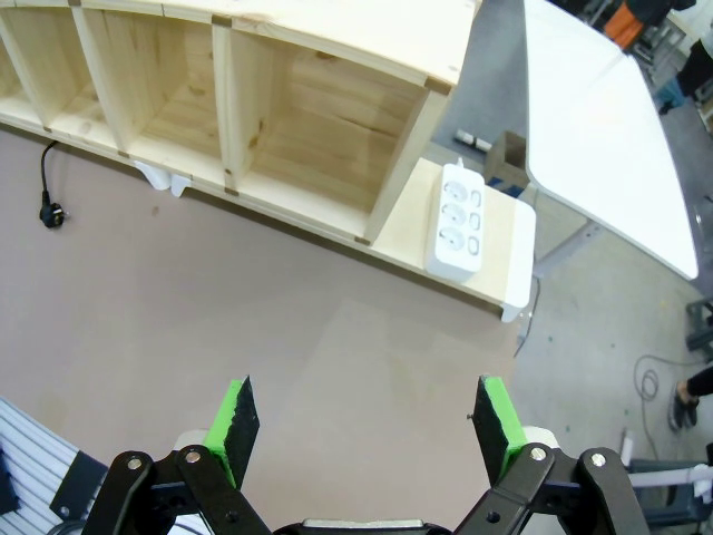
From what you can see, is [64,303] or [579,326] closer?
[64,303]

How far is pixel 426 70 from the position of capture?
283 mm

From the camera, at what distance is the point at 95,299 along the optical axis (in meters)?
0.483

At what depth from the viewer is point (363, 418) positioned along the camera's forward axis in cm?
50.4

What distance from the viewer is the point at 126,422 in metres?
0.433

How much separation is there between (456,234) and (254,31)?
1.188 feet

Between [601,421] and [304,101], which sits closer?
[304,101]

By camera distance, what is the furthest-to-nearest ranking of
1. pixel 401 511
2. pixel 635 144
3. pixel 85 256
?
pixel 635 144 > pixel 85 256 > pixel 401 511

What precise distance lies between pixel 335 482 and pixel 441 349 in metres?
0.236

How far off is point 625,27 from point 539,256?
9.242 feet

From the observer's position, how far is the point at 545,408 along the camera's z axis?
59.51 inches

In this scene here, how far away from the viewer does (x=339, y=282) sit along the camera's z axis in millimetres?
571

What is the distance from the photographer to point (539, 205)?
194.9cm

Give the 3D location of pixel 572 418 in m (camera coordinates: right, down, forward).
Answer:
(0.941, 0.616, 1.516)

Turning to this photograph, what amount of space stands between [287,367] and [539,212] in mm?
1820

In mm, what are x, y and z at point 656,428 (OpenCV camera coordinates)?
(1578, 794, 1591)

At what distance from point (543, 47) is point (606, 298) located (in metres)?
1.346

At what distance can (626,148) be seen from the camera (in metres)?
0.929

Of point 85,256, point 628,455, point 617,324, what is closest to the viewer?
point 85,256

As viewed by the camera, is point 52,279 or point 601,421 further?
point 601,421

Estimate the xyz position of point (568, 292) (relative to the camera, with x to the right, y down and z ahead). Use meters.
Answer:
(1.029, 0.072, 1.774)

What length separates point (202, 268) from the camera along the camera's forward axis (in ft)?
1.757

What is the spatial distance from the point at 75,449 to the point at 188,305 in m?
0.346
